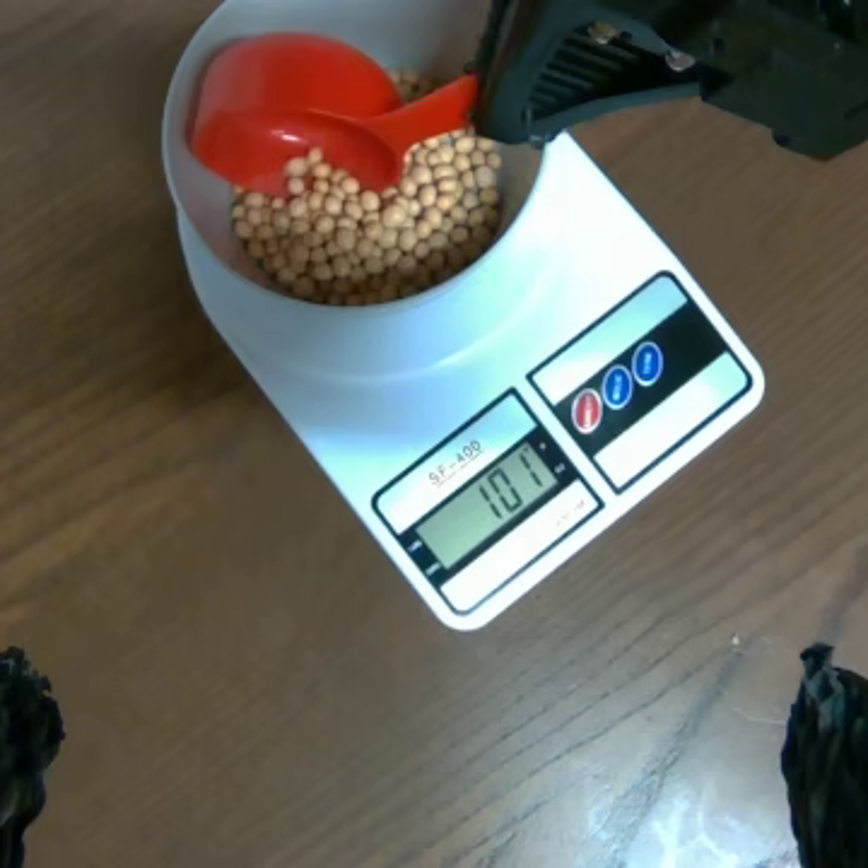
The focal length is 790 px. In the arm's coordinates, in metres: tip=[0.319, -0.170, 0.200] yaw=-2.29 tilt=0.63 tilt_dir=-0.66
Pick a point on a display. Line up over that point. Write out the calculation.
Display: at (497, 497)
Spot straight below the gripper: (443, 621)
Offset right in the image ~ 0.019 m
Offset up in the image ~ 0.045 m
Image right, in the arm's axes = (cos(yaw), sin(yaw)) = (cos(-2.29), sin(-2.29)) = (-0.659, -0.752)
Image up, in the arm's axes = (-sin(yaw), cos(yaw)) = (0.752, -0.659)
Move = offset right * image right + offset up * image up = 0.019 * (-0.659, -0.752) + 0.045 * (0.752, -0.659) = (0.021, -0.044) m
New position = tip + move = (0.319, -0.170) + (0.021, -0.044) = (0.340, -0.214) m
Length of the move = sqrt(0.021**2 + (-0.044)**2) = 0.049 m
Already lined up (within 0.02 m)? 0.049 >= 0.02, so no
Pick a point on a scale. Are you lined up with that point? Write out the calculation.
Scale: at (497, 401)
Spot straight below the gripper: (443, 621)
Offset right in the image ~ 0.019 m
Offset up in the image ~ 0.079 m
Image right, in the arm's axes = (cos(yaw), sin(yaw)) = (cos(-2.29), sin(-2.29)) = (-0.659, -0.752)
Image up, in the arm's axes = (-sin(yaw), cos(yaw)) = (0.752, -0.659)
Move = offset right * image right + offset up * image up = 0.019 * (-0.659, -0.752) + 0.079 * (0.752, -0.659) = (0.047, -0.066) m
New position = tip + move = (0.319, -0.170) + (0.047, -0.066) = (0.366, -0.236) m
Length of the move = sqrt(0.047**2 + (-0.066)**2) = 0.081 m
Lined up (within 0.02 m)? 0.081 >= 0.02, so no
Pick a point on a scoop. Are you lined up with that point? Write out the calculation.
Scoop: at (300, 95)
Spot straight below the gripper: (443, 621)
Offset right in the image ~ -0.041 m
Offset up in the image ~ 0.150 m
Image right, in the arm's axes = (cos(yaw), sin(yaw)) = (cos(-2.29), sin(-2.29)) = (-0.659, -0.752)
Image up, in the arm's axes = (-sin(yaw), cos(yaw)) = (0.752, -0.659)
Move = offset right * image right + offset up * image up = -0.041 * (-0.659, -0.752) + 0.150 * (0.752, -0.659) = (0.140, -0.068) m
New position = tip + move = (0.319, -0.170) + (0.140, -0.068) = (0.459, -0.238) m
Length of the move = sqrt(0.140**2 + (-0.068)**2) = 0.156 m
Lined up (within 0.02 m)? 0.156 >= 0.02, so no
